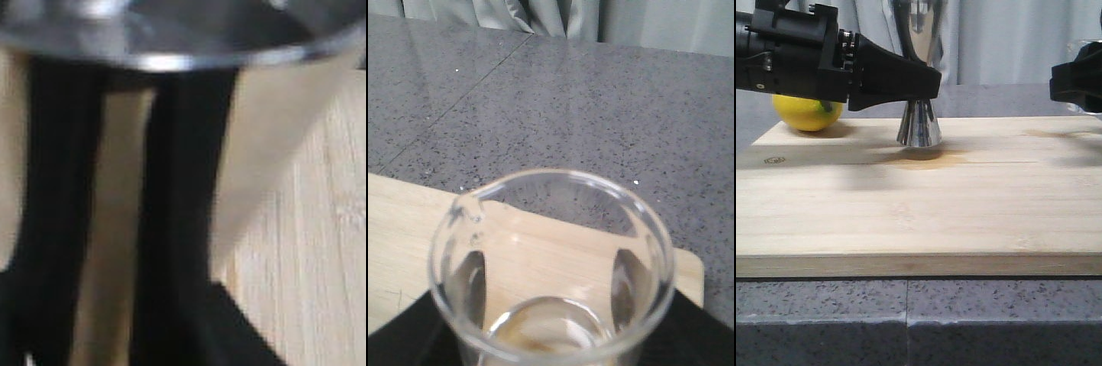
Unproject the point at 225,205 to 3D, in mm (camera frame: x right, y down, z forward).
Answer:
(4, 2, 78)

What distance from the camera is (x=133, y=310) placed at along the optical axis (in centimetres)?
8.8

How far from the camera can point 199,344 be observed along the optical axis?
0.092 metres

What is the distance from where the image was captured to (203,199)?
7.5 centimetres

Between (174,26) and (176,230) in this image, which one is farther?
(174,26)

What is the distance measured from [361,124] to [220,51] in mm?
200

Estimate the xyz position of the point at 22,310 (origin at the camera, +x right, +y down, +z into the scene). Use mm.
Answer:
(-17, 14, 93)

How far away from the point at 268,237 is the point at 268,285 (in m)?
0.018

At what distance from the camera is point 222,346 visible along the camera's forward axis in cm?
9.2

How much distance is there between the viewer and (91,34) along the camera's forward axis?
100 mm

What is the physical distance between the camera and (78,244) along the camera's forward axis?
0.077m

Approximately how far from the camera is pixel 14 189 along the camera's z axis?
0.073 metres

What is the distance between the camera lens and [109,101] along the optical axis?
0.061 meters

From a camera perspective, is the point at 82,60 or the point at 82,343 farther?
the point at 82,343

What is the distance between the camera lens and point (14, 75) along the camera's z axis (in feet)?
0.198

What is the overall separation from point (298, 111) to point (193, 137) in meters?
0.011

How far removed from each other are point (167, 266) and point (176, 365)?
1.4cm

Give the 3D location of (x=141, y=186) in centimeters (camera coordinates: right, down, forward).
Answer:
(-0.3, 0.0, 7.0)

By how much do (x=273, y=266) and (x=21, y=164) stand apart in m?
0.167
